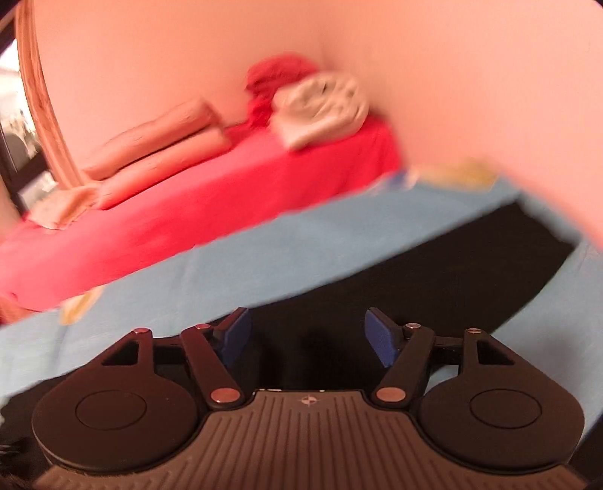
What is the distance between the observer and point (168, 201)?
704 millimetres

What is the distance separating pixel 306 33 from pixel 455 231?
4.208ft

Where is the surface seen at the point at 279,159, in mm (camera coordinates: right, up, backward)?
(-67, 214, -698)

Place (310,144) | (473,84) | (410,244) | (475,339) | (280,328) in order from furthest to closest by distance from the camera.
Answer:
(310,144) > (473,84) > (410,244) > (280,328) > (475,339)

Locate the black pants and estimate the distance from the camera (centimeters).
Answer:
[452, 264], 19.9 centimeters

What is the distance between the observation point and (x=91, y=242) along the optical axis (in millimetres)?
691

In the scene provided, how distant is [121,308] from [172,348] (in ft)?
0.880

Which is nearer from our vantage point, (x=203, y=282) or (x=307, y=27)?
(x=203, y=282)

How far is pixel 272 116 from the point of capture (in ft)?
2.971

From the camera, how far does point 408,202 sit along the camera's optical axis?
28.9 centimetres

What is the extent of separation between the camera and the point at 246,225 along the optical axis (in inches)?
29.29

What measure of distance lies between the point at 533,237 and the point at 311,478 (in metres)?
0.259

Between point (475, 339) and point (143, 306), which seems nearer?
point (475, 339)

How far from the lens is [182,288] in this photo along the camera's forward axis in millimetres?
277

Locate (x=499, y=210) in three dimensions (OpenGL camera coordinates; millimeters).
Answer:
(190, 32, -229)

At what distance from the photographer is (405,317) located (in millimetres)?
175

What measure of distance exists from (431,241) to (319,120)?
54.1cm

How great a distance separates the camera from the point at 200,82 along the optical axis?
3.581ft
